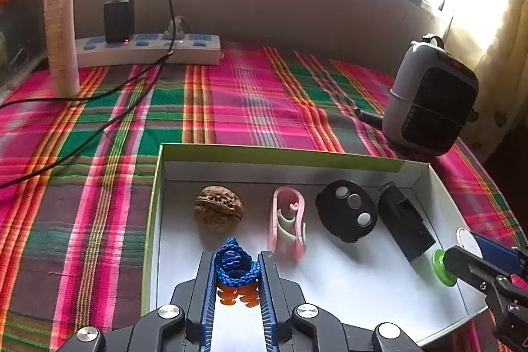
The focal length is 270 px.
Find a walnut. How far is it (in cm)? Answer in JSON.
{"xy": [218, 206], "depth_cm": 15.7}
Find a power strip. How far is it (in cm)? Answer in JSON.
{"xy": [145, 47], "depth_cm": 32.0}
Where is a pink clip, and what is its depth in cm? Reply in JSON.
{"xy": [288, 228], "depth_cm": 17.0}
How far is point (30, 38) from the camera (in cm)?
32.0
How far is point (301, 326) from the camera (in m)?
0.073
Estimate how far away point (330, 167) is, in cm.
20.1
